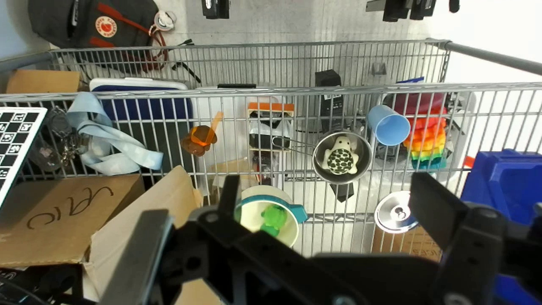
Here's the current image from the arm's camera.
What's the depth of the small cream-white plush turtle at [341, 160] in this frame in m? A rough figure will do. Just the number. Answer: 0.55
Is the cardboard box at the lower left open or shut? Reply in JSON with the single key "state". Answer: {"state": "open"}
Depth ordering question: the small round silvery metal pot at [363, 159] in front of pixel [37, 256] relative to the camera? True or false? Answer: false
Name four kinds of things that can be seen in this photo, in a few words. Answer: Wire cart, cardboard box, backpack, blue cup
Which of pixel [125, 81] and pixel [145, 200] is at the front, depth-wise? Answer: pixel [145, 200]
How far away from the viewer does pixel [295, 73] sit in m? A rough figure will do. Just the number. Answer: 1.19
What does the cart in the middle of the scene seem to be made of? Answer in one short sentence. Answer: It seems to be made of metal wire.
